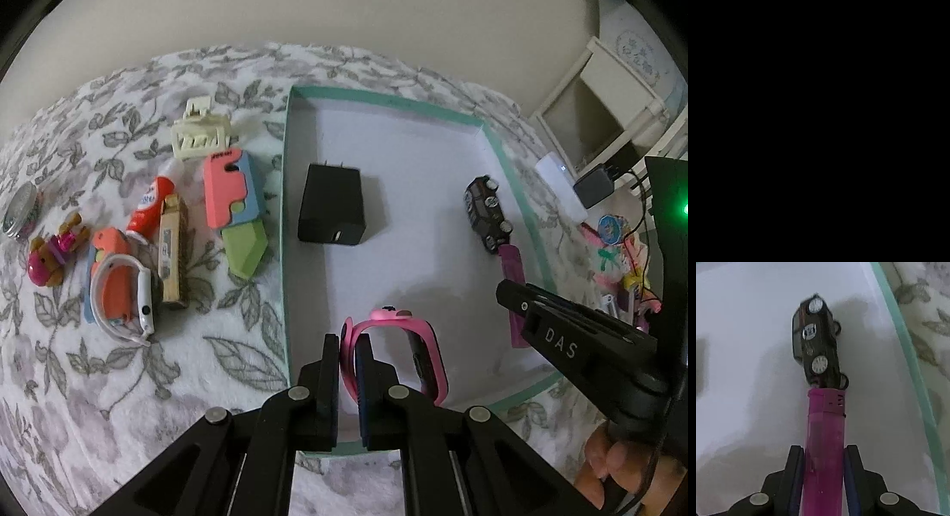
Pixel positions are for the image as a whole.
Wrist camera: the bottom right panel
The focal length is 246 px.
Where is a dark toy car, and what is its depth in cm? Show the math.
Location: (816, 343)
Opposite edges: (792, 347), (836, 341)
Apparent span = √((836 - 792)² + (347 - 341)²) = 44 px
Physical span ≈ 2.9 cm
Depth = focal length · physical span / apparent span = 246 · 2.9 / 44 = 16.2 cm
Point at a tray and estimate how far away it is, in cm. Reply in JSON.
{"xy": [908, 349], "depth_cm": 15.1}
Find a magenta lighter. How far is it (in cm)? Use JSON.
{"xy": [823, 439], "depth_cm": 12.0}
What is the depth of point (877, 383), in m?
0.170
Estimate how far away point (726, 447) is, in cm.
16.0
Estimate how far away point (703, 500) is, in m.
0.148
